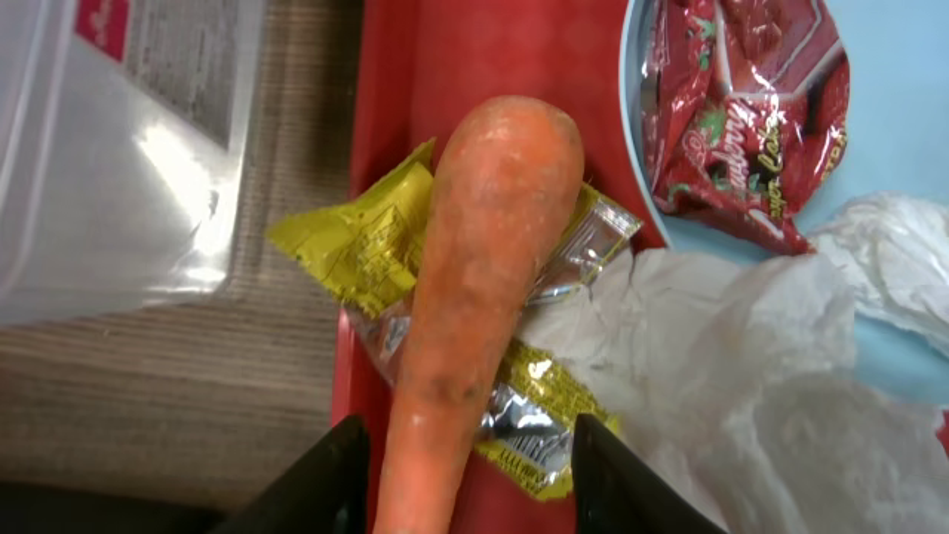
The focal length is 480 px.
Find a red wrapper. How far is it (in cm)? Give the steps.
Position in the image: (746, 113)
Edge pixels: (644, 120), (842, 128)
Span in pixels = sqrt((842 - 644)^2 + (128 - 120)^2) = 198 px
Actual span ≈ 5.4 cm
Depth = focal length * actual span / span in pixels = 480 * 5.4 / 198 = 13.1 cm
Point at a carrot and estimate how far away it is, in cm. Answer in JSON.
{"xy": [509, 175], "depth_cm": 12.0}
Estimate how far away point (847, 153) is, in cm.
15.9
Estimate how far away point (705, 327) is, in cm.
11.2
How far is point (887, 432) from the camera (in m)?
0.085
